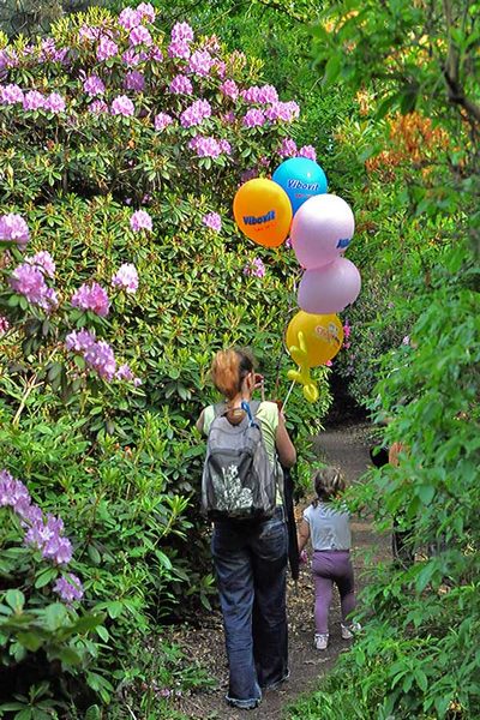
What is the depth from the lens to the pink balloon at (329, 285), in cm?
1160.9
